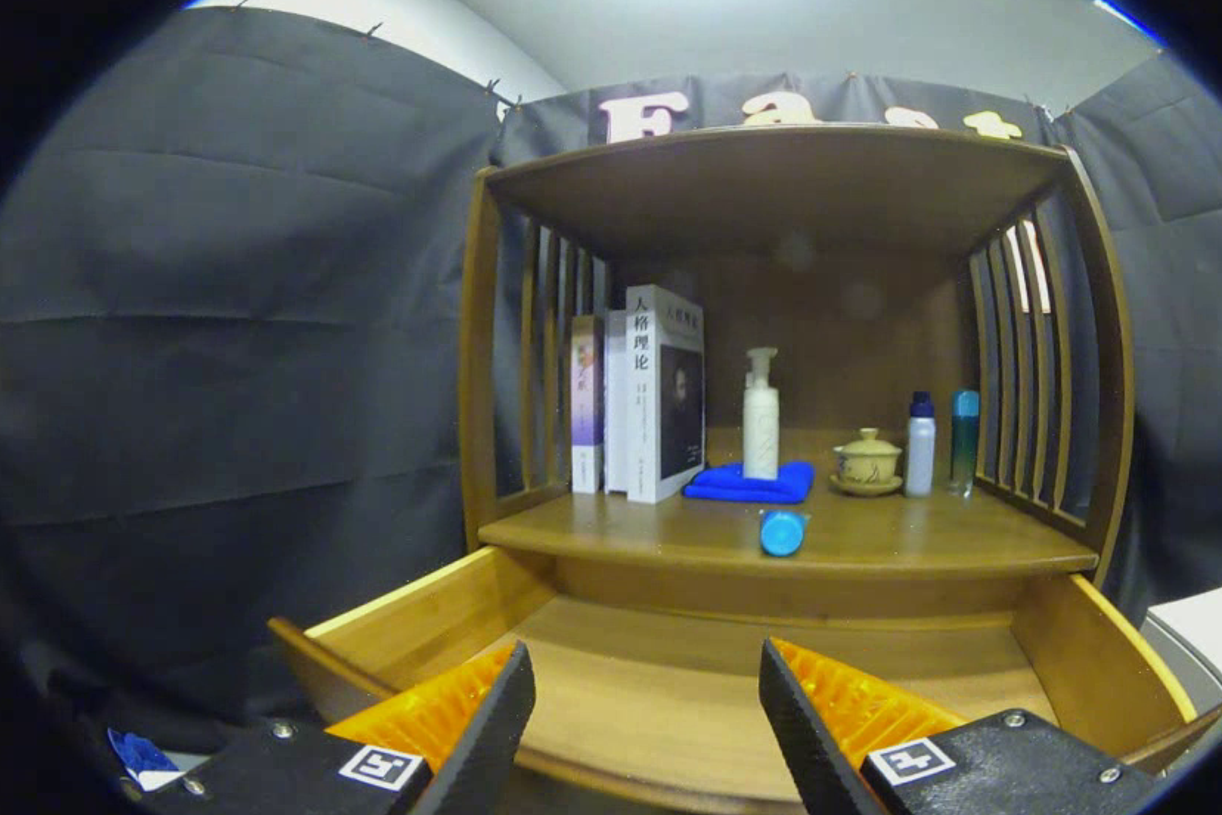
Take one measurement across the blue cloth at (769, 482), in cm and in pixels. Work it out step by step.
Physical size ≈ 14.0 cm
Opposite edges: (691, 482), (812, 482)
Size in the image = 812 - 691 = 121 px
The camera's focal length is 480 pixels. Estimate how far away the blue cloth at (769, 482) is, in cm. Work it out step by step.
Depth = focal length × physical size / size in the image = 480 × 14.0 / 121 = 55.5 cm
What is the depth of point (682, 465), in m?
0.587
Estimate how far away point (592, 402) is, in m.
0.566
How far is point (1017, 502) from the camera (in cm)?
40.5
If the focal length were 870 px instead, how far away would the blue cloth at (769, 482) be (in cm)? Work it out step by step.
Depth = focal length × physical size / size in the image = 870 × 14.0 / 121 = 100.7 cm
